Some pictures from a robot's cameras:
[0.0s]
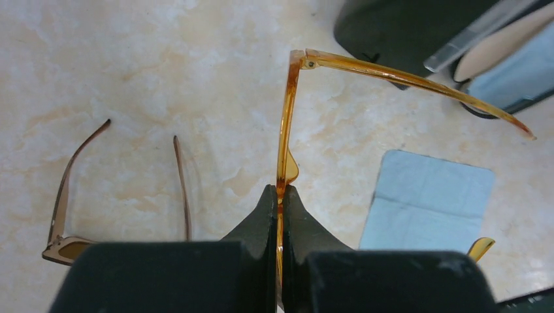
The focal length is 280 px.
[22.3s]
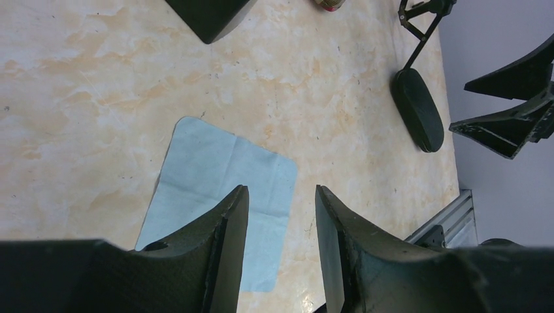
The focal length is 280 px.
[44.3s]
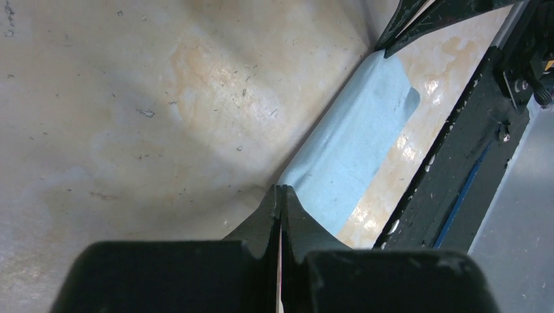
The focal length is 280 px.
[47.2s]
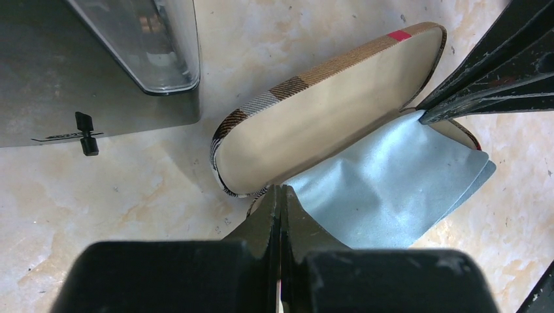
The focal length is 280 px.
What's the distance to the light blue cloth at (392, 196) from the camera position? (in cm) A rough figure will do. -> 16
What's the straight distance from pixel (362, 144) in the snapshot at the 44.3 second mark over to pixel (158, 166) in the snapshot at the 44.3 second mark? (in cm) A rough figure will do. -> 13
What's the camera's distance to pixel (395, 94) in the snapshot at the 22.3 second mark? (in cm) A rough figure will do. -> 45
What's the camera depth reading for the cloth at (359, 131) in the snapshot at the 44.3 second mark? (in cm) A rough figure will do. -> 19
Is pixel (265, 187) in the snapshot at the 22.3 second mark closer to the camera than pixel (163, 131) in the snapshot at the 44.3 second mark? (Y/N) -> N
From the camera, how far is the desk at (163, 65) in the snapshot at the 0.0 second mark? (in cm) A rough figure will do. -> 30
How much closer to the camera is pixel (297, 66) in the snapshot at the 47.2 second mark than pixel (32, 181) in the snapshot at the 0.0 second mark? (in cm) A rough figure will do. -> 13
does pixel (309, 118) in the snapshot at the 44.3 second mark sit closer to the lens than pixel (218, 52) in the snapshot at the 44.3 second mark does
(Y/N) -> N
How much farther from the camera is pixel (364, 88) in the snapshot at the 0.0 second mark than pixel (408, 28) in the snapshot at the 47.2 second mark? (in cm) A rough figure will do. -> 16
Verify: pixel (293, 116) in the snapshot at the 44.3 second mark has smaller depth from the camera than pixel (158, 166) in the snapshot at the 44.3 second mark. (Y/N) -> N
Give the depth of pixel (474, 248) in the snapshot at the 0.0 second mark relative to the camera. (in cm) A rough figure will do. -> 34
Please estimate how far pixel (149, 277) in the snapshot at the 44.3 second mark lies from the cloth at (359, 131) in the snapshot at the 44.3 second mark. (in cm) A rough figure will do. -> 17
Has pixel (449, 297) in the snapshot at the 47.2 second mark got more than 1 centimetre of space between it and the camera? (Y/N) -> Y
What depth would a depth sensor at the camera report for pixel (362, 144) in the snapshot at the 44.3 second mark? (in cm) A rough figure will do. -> 19
